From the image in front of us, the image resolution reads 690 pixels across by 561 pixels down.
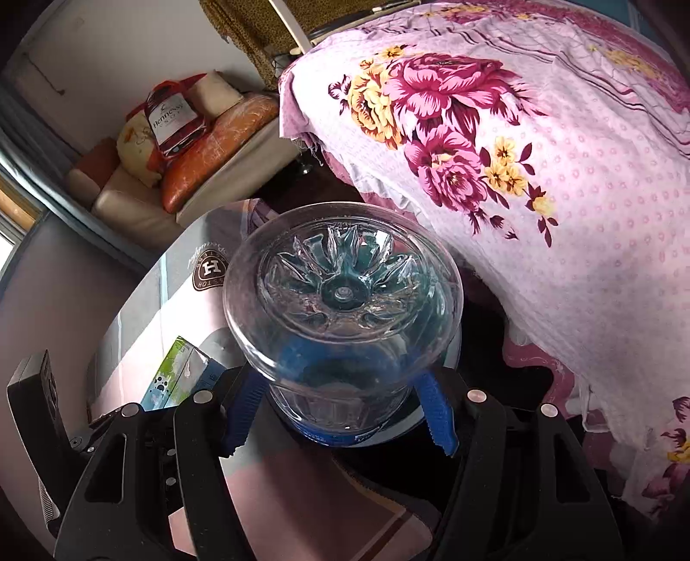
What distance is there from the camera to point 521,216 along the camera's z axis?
192 mm

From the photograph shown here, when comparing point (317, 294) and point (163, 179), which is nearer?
point (317, 294)

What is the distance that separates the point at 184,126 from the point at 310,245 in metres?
1.268

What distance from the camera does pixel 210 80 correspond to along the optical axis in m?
1.010

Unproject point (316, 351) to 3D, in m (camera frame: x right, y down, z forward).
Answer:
(-0.009, 0.025, 0.089)

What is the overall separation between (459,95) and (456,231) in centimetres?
17.5

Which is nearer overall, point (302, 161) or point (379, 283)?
point (379, 283)

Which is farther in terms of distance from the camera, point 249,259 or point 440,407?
point 249,259

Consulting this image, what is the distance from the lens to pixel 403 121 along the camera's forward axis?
25.9 centimetres

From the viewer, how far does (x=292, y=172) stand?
1235 mm

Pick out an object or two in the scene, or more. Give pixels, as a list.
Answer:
- clear plastic bottle (340, 302)

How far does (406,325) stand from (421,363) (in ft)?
0.050

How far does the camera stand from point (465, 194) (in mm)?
252

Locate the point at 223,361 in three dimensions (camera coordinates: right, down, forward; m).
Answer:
(-0.127, 0.090, 0.255)

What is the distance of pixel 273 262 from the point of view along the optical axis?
0.109 meters

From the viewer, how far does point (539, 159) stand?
14.6 cm

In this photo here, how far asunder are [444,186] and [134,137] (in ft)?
4.807

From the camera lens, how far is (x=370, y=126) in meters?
0.320
